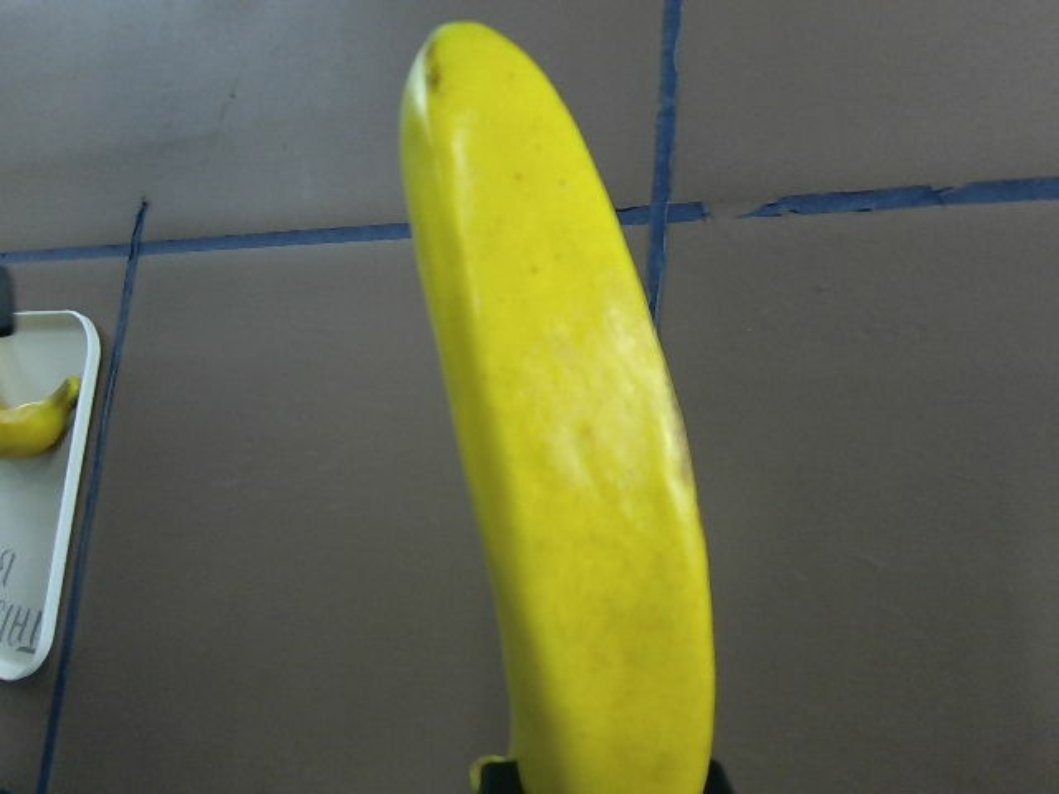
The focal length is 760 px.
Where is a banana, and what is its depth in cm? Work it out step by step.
Location: (568, 422)
Edge pixels: (457, 430), (672, 390)
Size in the image = √((672 − 457)² + (430 − 390)²) = 219 px
Physical size ≈ 3.6 cm
Depth = focal length × physical size ÷ size in the image = 760 × 3.6 ÷ 219 = 12.5 cm
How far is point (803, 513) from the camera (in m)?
0.347
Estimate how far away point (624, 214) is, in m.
0.408
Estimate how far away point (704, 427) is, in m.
0.371
